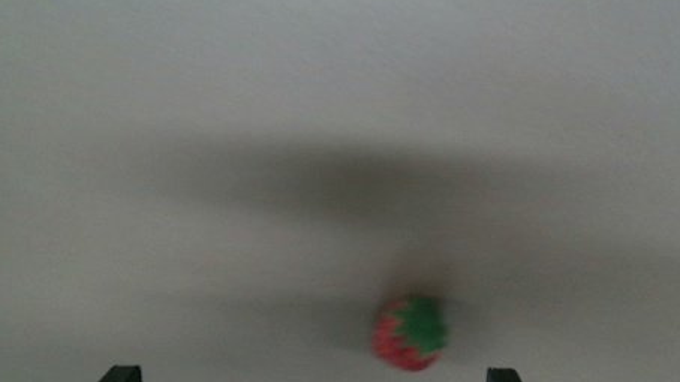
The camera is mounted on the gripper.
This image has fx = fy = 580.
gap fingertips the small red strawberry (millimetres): 105
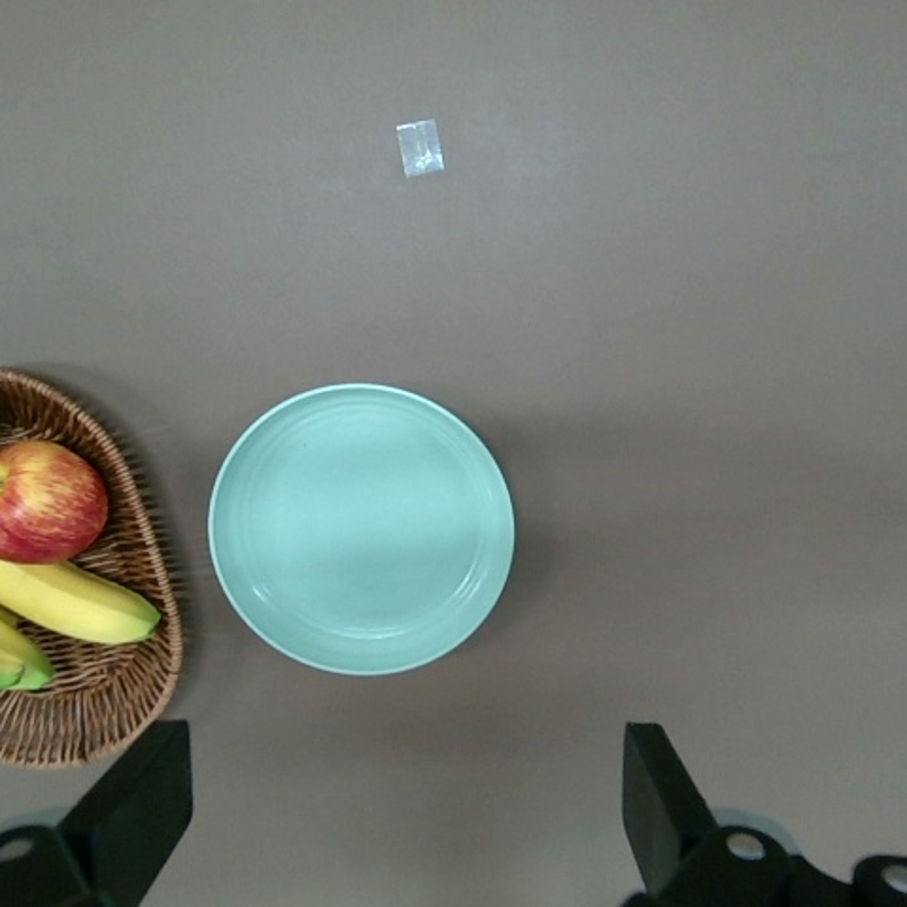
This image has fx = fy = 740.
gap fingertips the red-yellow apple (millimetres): 342
